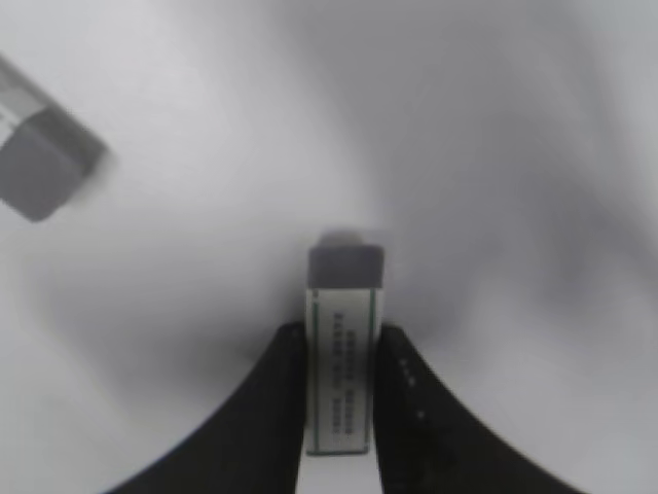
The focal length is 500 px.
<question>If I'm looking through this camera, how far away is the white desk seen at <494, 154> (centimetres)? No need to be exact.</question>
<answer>Depth: 11 cm.</answer>
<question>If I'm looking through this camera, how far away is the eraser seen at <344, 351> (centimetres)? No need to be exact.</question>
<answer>Depth: 11 cm.</answer>
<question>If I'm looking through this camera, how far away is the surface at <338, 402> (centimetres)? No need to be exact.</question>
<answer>Depth: 12 cm.</answer>
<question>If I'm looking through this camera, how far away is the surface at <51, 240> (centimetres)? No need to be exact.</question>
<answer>Depth: 11 cm.</answer>
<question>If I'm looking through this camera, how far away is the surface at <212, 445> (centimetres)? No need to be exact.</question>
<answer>Depth: 7 cm.</answer>
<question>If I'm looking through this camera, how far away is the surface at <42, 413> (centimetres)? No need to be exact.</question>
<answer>Depth: 12 cm.</answer>
